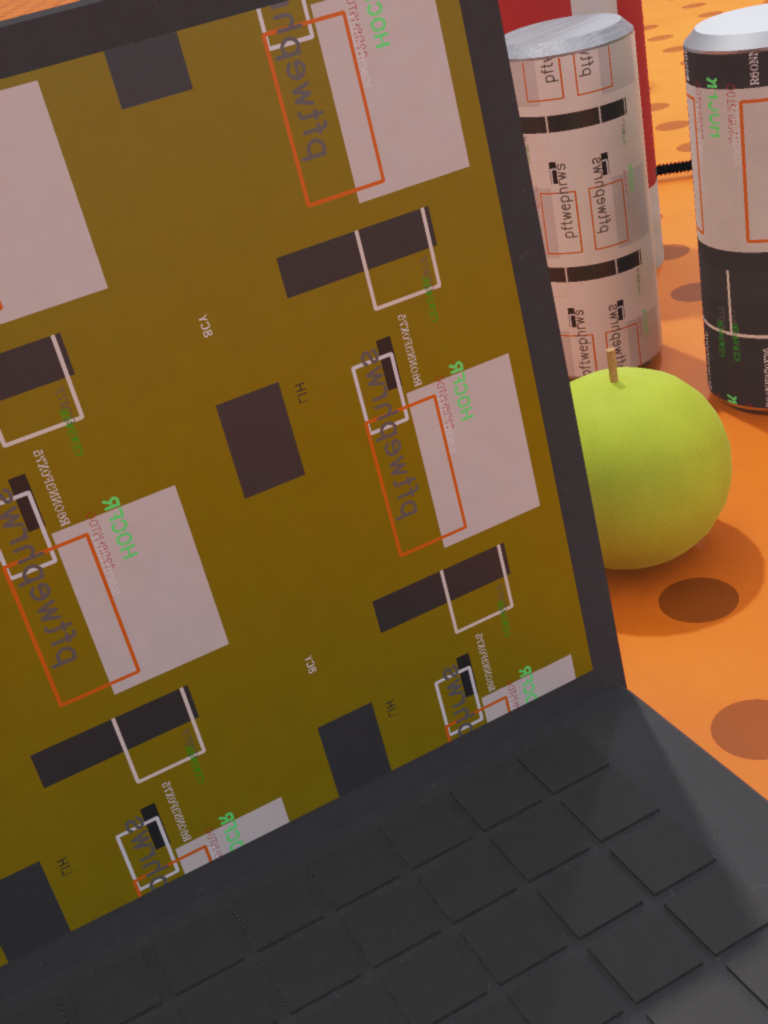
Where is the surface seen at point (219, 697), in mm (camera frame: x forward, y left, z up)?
(269, 36, -40)

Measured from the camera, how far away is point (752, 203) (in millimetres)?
409

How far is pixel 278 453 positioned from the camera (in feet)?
0.85

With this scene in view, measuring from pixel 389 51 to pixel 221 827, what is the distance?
170mm

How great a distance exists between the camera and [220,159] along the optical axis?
0.773 ft

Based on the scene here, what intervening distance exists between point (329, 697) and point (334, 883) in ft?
0.14

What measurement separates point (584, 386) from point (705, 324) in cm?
10.9

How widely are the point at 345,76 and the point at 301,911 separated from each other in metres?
0.18

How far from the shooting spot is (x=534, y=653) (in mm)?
303

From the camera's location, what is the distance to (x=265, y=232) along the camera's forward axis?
0.799ft

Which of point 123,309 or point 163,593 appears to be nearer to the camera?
point 123,309

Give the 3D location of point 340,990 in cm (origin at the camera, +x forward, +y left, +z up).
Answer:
(25.2, 0.9, -9.8)

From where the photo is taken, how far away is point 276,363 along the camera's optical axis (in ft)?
0.83

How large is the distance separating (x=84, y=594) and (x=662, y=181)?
55.9 centimetres

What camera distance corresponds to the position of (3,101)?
21.7 centimetres

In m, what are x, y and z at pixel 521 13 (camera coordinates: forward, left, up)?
(0.531, -0.059, 0.214)

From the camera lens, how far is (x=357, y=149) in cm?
24.7

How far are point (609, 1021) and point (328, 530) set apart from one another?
0.370 feet

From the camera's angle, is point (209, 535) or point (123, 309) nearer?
point (123, 309)

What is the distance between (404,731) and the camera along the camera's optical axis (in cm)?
29.2
